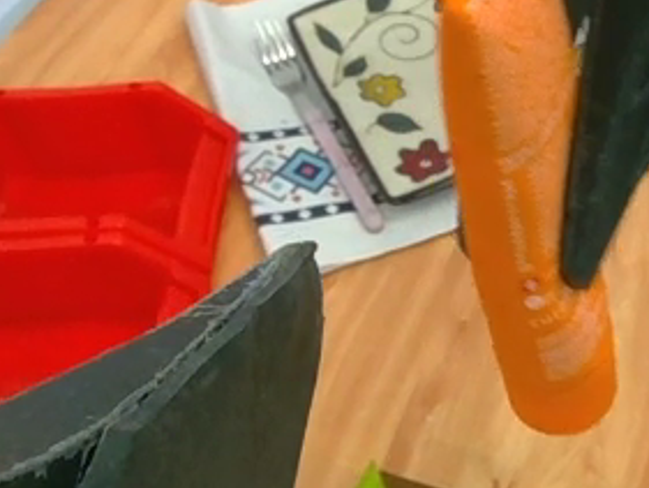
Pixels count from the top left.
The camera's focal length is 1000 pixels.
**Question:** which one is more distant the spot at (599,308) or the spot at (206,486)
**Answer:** The spot at (599,308)

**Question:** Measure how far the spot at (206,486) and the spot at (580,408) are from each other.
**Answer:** Roughly 15 cm

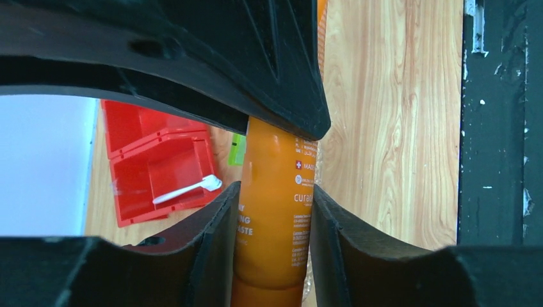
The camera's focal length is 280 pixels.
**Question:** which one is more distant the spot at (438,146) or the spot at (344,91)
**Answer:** The spot at (344,91)

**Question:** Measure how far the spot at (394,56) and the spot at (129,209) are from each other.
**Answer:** Roughly 49 cm

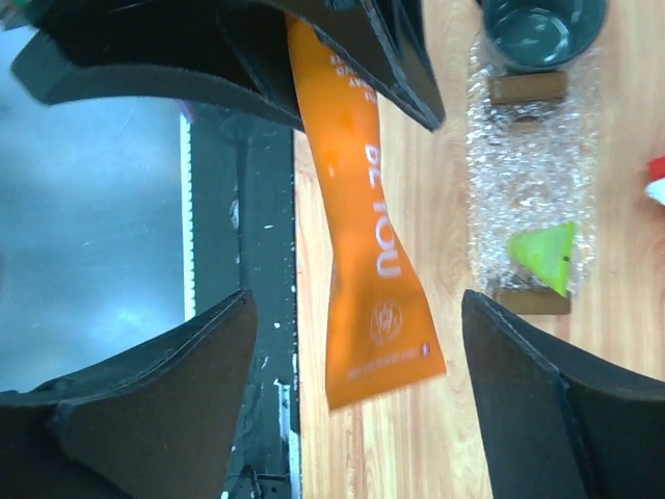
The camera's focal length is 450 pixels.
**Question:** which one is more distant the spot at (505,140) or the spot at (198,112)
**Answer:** The spot at (198,112)

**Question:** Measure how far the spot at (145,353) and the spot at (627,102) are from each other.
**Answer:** Roughly 46 cm

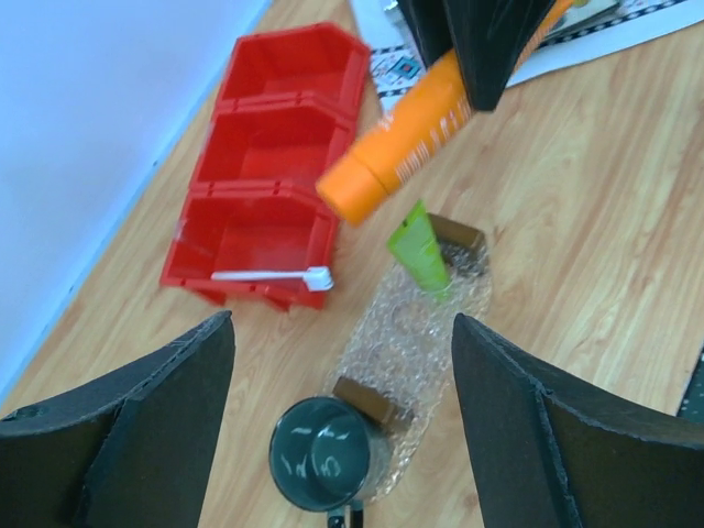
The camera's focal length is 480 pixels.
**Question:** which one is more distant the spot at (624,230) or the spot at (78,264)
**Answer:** The spot at (78,264)

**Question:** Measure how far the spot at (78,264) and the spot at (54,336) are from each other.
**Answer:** Roughly 11 cm

